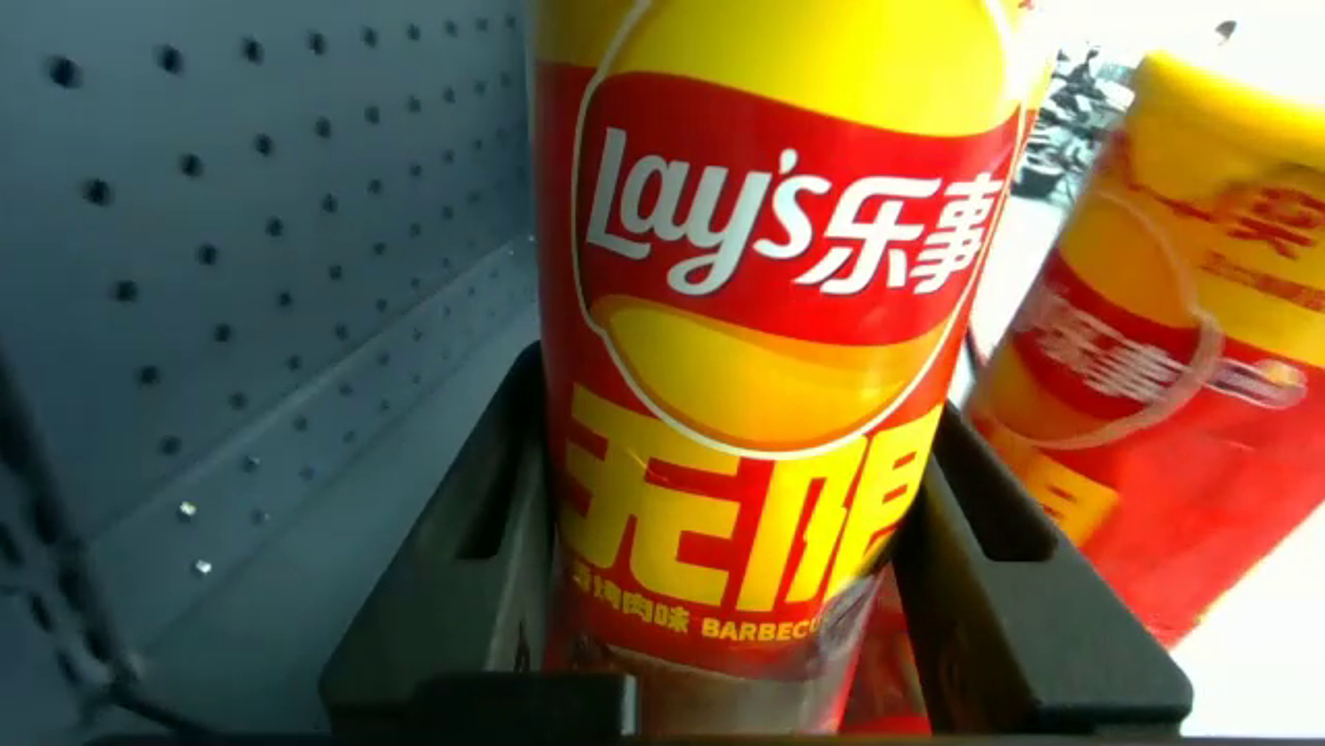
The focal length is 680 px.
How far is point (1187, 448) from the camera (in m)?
0.125
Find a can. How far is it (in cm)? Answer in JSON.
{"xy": [779, 135], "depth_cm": 5.9}
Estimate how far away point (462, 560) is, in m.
0.079
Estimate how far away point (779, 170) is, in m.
0.061
